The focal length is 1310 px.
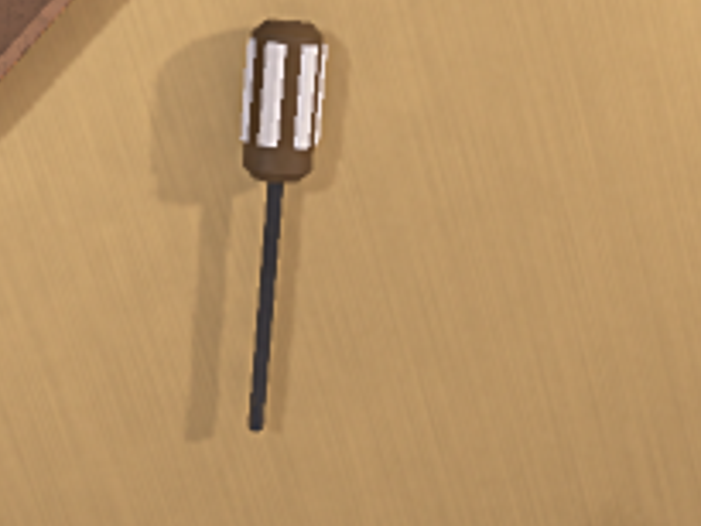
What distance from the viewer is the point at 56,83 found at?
34.1 cm

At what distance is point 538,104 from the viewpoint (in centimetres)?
35.6

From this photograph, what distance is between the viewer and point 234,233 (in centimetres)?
35.6

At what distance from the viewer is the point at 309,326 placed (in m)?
0.36

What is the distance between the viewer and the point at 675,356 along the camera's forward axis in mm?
379

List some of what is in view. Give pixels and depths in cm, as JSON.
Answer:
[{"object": "screwdriver", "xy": [278, 151], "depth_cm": 33.3}]

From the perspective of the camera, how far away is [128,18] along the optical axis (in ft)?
1.11

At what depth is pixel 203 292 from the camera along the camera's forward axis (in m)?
0.36
